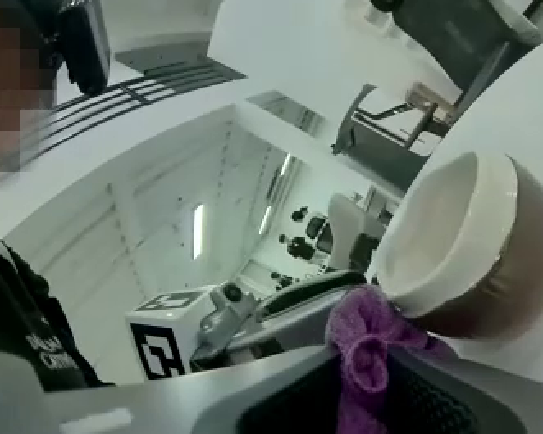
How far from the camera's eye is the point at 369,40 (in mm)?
2360

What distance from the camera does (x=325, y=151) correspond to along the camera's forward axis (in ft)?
8.824

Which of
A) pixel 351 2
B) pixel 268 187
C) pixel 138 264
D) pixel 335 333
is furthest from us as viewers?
pixel 268 187

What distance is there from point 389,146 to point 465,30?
1484mm

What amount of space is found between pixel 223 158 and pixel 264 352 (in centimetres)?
385.5

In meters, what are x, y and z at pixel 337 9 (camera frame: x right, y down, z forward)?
(0.554, -2.424, 2.350)

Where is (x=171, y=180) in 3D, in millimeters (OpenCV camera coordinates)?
(-1222, -429, 3137)

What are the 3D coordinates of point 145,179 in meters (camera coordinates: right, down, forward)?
(-1.365, -0.395, 2.740)

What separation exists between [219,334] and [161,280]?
409.4 centimetres

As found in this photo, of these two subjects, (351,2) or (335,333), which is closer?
(335,333)

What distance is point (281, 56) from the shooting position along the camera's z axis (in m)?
3.017

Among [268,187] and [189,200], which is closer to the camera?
[189,200]

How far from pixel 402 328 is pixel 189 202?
3.791m

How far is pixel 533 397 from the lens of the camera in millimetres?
31

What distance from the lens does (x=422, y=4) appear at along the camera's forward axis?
58.4 cm

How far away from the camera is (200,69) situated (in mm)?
3617

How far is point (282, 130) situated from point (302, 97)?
748 mm

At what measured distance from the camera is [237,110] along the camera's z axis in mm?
3018

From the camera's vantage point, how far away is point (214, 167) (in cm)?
375.0

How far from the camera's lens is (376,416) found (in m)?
0.083

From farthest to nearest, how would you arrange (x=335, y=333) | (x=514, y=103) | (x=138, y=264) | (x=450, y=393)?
(x=138, y=264) > (x=514, y=103) > (x=335, y=333) > (x=450, y=393)

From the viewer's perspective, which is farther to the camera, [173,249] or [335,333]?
[173,249]

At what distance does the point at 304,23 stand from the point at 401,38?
3.876 feet
